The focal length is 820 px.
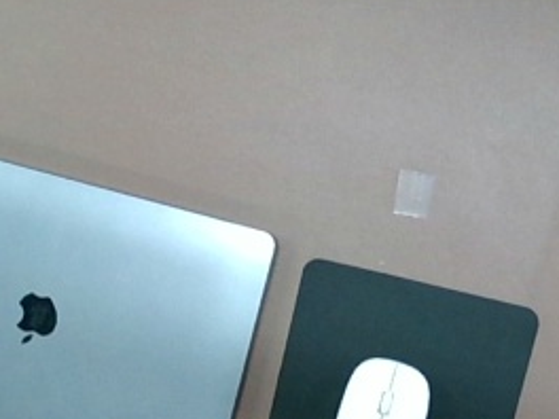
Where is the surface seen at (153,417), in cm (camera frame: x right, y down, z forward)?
(-8.9, 14.8, 57.1)

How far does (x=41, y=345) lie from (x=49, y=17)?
234 millimetres

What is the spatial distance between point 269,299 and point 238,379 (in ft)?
0.196

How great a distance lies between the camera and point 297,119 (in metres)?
0.570

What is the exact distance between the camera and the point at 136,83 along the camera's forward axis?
0.591 m

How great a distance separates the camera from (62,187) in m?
0.590

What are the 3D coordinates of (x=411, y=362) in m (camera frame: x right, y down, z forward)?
(0.090, 0.105, 0.550)

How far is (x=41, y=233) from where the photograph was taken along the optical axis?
0.591 meters

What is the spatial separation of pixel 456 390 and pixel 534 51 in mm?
231

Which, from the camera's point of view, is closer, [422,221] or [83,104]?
[422,221]

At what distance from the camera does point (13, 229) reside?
59.5cm

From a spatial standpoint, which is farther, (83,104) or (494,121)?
(83,104)

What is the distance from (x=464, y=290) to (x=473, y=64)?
151mm

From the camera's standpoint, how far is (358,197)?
561 mm

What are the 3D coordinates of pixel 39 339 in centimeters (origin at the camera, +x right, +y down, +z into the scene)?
(-17.2, 9.4, 58.9)

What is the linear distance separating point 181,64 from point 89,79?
0.220 ft

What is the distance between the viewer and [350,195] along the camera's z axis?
1.845ft

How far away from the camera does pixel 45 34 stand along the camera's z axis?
60.4cm

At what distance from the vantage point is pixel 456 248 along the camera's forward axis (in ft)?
1.800

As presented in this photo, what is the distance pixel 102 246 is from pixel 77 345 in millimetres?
74
